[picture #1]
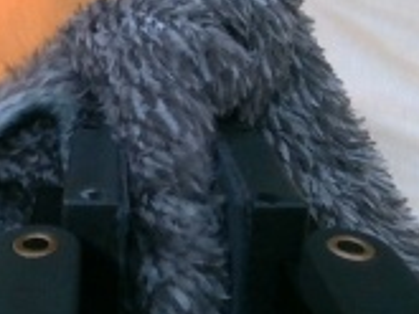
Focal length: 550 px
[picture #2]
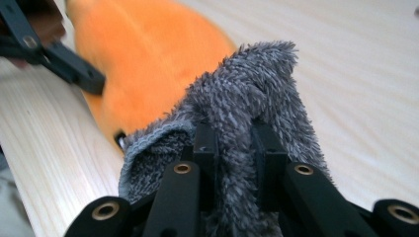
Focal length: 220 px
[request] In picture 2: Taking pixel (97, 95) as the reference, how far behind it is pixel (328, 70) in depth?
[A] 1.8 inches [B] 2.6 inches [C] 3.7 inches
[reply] C
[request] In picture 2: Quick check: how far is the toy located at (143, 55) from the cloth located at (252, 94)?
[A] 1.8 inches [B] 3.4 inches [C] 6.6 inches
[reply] B
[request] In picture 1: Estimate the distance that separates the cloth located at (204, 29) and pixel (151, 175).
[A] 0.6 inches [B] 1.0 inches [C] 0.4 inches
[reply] B
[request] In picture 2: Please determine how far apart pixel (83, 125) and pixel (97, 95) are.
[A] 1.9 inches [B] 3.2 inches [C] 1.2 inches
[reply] B
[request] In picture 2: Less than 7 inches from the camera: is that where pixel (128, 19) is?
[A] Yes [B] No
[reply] A
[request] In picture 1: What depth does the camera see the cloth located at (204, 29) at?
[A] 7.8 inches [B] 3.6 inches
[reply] B
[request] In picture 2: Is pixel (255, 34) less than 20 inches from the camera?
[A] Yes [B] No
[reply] A
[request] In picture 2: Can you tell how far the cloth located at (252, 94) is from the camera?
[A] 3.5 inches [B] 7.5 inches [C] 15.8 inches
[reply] A
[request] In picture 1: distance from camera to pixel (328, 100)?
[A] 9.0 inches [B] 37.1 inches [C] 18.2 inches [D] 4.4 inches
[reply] D
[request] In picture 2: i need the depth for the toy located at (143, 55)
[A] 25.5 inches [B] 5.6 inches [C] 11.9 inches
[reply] B
